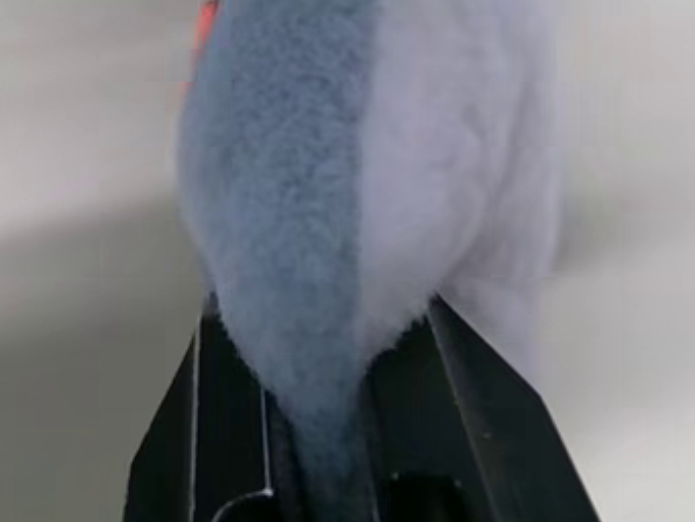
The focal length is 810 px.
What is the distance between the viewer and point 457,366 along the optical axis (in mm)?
66

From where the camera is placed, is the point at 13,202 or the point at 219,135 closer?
the point at 219,135

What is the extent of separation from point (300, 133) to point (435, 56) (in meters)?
0.015

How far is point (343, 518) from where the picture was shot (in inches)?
2.56

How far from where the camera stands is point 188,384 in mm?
65

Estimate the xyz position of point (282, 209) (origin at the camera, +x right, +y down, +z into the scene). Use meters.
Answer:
(-0.005, -0.004, 0.065)

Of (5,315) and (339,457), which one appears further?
(5,315)

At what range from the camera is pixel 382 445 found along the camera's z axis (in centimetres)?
6.2

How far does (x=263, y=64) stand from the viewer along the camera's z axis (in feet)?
0.222

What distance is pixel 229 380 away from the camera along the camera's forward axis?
0.215 ft

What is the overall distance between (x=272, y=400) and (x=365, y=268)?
1.3 cm

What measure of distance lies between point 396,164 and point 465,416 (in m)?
0.021

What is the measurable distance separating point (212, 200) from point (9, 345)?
68 millimetres

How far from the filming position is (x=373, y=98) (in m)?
0.066

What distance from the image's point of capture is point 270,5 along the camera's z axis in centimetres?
7.0

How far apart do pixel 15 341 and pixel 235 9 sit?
0.071m

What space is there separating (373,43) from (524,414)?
0.106ft

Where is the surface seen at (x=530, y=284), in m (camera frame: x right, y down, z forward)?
(0.022, 0.003, 0.104)

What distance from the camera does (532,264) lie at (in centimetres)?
10.3

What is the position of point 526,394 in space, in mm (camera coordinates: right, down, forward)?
(14, 11, 67)

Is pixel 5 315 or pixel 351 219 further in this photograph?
pixel 5 315
